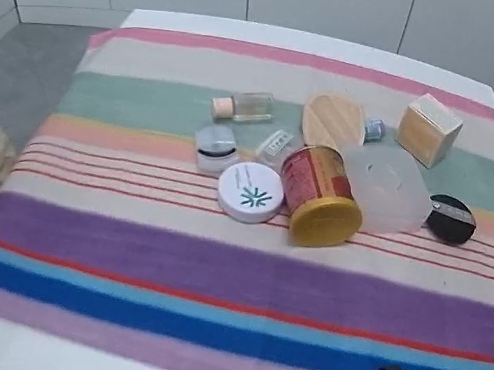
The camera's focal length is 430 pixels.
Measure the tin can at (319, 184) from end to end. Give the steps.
Real span ≈ 7.9 cm
Endpoints: (314, 146), (328, 245)
Apparent span = √((328 − 314)² + (245 − 146)²) = 100 px
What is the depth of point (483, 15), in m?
0.84
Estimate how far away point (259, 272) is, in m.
0.33
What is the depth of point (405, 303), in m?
0.31
